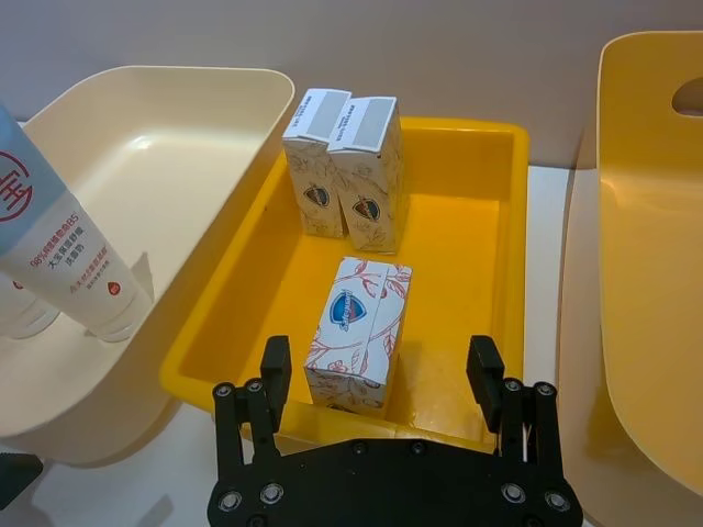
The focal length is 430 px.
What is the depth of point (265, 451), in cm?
12.6
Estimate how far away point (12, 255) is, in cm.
24.1
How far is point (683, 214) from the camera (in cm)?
33.4
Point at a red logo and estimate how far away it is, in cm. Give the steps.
Location: (15, 192)
Edges: (16, 159), (16, 216)
Size in pixels = 216 - 159 = 57 px
Actual size ~ 3.2 cm
Distance = focal length * actual size / size in pixels = 430 * 3.2 / 57 = 24.1 cm
